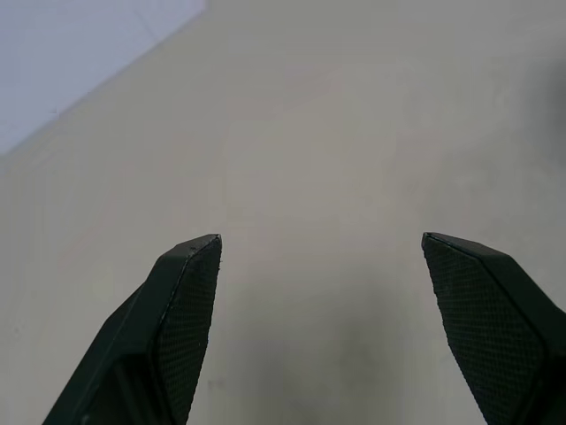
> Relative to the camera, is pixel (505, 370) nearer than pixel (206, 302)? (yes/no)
Yes.
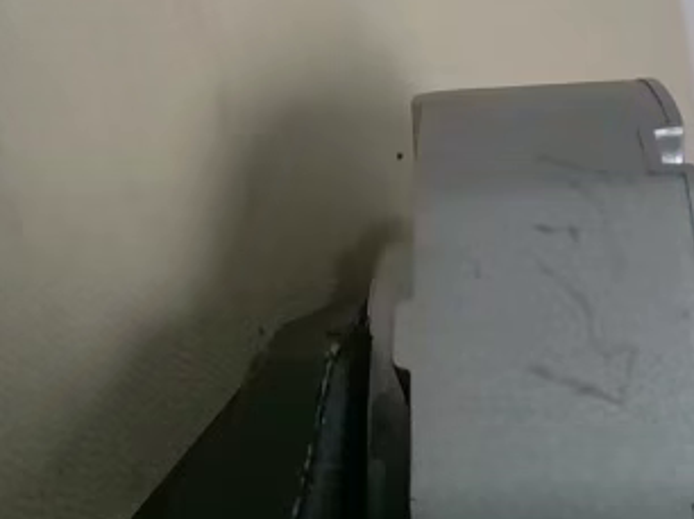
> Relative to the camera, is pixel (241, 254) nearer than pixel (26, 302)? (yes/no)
No.
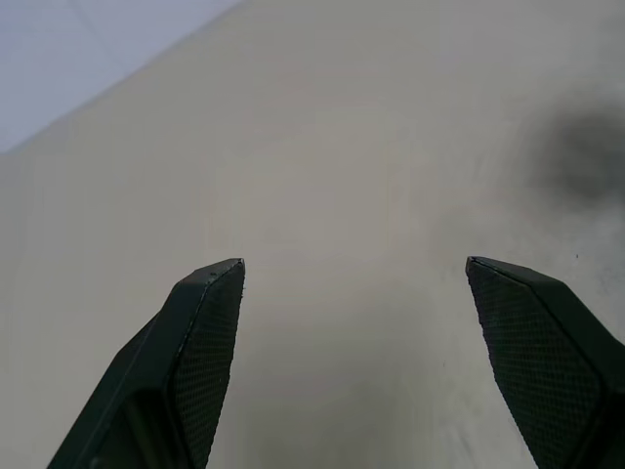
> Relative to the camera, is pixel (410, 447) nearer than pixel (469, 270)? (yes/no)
No.
